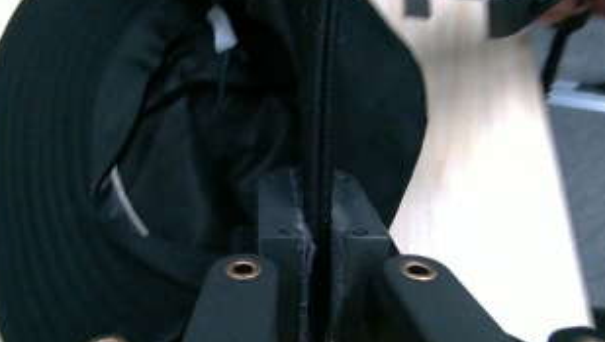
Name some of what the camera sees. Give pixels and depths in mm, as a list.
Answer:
- upturned brim [318, 88]: 87 mm

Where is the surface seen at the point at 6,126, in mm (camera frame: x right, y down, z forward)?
(-173, -27, 234)

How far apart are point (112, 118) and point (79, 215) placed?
0.063 m

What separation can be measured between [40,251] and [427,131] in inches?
9.22

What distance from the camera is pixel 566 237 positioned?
9.21 inches

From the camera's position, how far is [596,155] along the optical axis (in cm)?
121.2

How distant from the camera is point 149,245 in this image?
214 mm

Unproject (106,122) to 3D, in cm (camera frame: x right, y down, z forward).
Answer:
(-11.7, -2.9, 24.4)

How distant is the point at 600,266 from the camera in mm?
1007

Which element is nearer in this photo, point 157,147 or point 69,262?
point 69,262

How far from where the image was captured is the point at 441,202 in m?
0.244

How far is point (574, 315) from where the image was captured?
0.681 feet

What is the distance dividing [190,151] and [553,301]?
0.200 m

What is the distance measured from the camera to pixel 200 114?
0.258 m

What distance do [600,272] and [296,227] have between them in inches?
45.25

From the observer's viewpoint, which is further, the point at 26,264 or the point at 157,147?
the point at 157,147

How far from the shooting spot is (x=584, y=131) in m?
1.266

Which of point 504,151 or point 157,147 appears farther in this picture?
point 504,151
